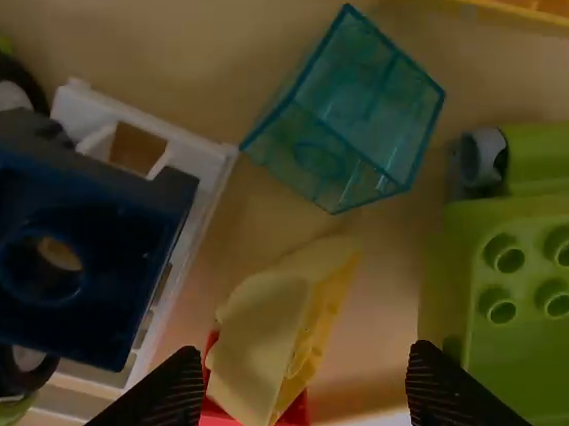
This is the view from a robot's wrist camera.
If the camera image is displayed rotated a half-turn, which side, right or left, would the green block at column 542, row 310 be on relative to the translucent teal block at column 348, row 115? Answer: left
If a detector's box slid from the translucent teal block at column 348, row 115 onto the green block at column 542, row 310 by mistake, did it slide left or right? Answer: right
